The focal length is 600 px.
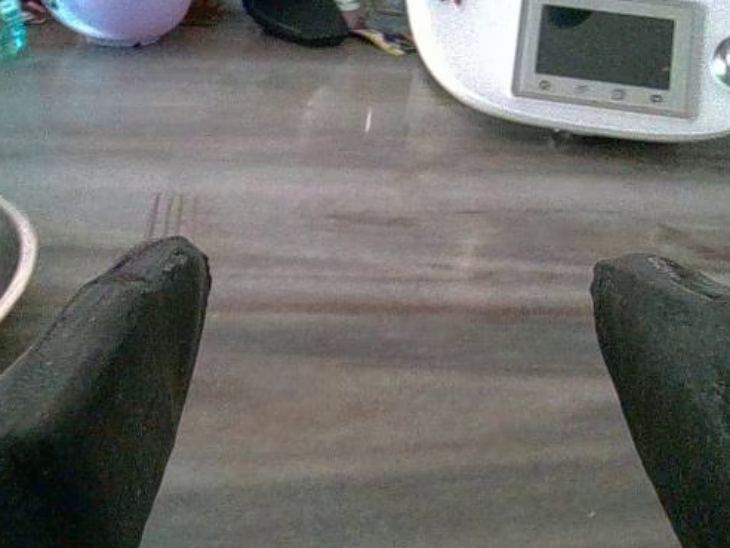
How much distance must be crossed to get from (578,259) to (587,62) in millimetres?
171

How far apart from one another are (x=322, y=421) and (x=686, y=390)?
0.138m

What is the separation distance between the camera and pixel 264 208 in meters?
0.307

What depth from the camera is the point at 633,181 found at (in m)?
0.382

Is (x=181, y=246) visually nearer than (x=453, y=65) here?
Yes

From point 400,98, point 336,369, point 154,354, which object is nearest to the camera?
point 154,354

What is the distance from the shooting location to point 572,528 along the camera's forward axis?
17.9cm

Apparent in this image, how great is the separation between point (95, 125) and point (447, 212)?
229 mm

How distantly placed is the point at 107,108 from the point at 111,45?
0.465 feet

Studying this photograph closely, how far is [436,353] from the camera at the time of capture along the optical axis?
0.761ft

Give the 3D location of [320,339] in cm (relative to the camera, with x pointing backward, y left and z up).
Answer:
(-23.1, 1.7, -2.5)

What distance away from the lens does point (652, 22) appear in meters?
0.399

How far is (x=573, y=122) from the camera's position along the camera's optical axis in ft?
1.295

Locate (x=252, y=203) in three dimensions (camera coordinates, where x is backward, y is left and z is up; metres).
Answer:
(-0.309, 0.059, 0.037)

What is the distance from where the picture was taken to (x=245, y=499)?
0.173m

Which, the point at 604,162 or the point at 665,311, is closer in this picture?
the point at 665,311

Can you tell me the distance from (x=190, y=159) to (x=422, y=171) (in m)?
0.139

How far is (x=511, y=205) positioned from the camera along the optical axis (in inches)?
13.37

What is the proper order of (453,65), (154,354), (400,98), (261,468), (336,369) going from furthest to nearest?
(400,98) → (453,65) → (336,369) → (261,468) → (154,354)

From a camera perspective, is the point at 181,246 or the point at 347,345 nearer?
the point at 181,246

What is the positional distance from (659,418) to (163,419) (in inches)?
2.63

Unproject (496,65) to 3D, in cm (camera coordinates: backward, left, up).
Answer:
(-39.8, -8.8, 14.0)

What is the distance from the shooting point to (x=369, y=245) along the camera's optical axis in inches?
11.37
